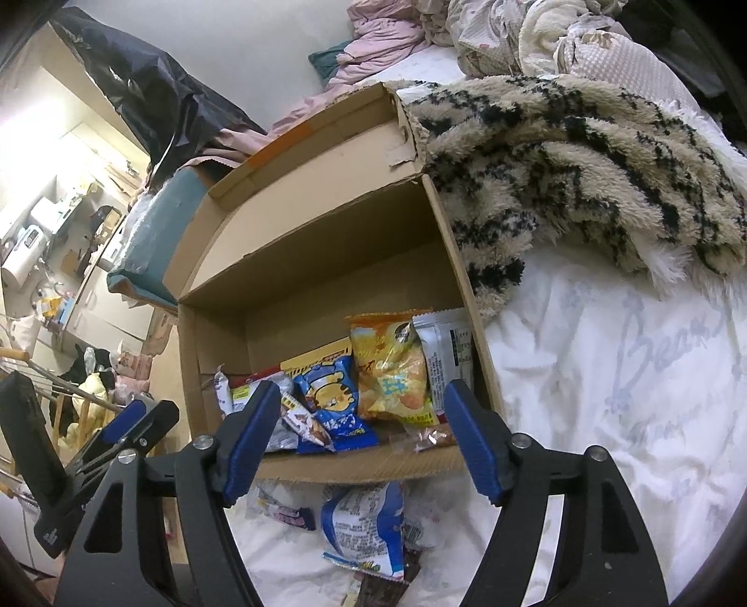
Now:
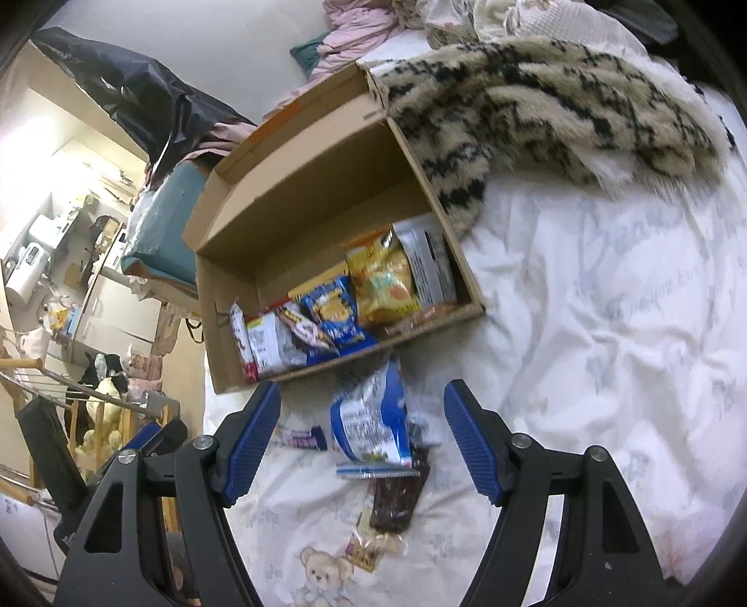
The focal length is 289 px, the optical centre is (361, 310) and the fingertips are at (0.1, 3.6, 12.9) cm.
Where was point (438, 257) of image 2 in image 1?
[461, 362]
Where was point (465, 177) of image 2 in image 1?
[504, 254]
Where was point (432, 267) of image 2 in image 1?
[452, 373]
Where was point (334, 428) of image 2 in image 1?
[324, 524]
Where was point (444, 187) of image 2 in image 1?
[475, 260]
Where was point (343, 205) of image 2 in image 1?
[352, 266]
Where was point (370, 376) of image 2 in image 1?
[368, 491]
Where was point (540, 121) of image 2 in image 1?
[607, 201]
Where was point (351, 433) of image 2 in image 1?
[343, 541]
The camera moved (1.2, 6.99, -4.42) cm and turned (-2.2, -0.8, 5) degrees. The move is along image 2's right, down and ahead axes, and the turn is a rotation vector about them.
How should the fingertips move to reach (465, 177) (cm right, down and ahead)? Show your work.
In image 1: (504, 254)
Lens distortion: too large to triangulate
Estimated depth ≈ 25.5 cm
Right of the camera ≈ 10.4 cm
Down from the camera ≈ -13.4 cm
Offset = (right, down, depth) - fingertips = (10.4, -13.4, 25.5) - (0.1, 3.6, 12.9) = (10.3, -17.0, 12.6) cm
Between the fingers? no
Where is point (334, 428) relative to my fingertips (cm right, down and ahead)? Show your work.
In image 1: (324, 524)
Lens distortion: too large to triangulate
Estimated depth ≈ 23.5 cm
Right of the camera ≈ -2.4 cm
Down from the camera ≈ 10.2 cm
Offset = (right, down, depth) - fingertips = (-2.4, 10.2, 23.5) - (0.1, 3.6, 12.9) = (-2.5, 6.6, 10.6) cm
Between the fingers? no
